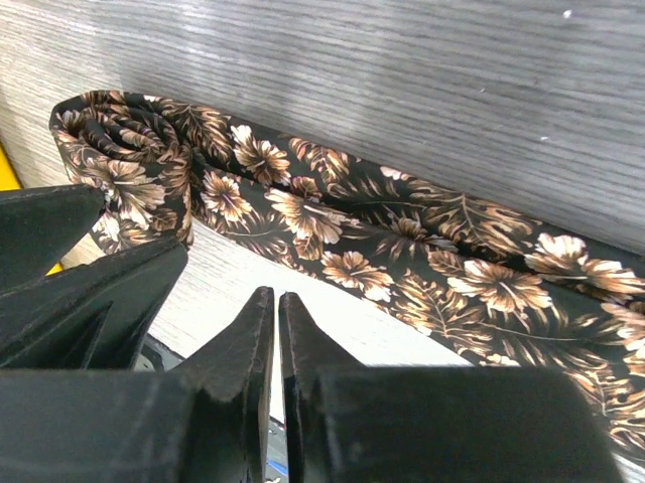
In the real scene, the spot at pixel column 238, row 90 and the spot at pixel column 18, row 58 are separated by 14 centimeters, point to point.
Between the spot at pixel column 218, row 193 and the spot at pixel column 18, row 58, the object deeper in the scene is the spot at pixel column 18, row 58.
Seen from the camera, the spot at pixel column 256, row 275 lies further off than the spot at pixel column 82, row 120 by about 4 centimeters.
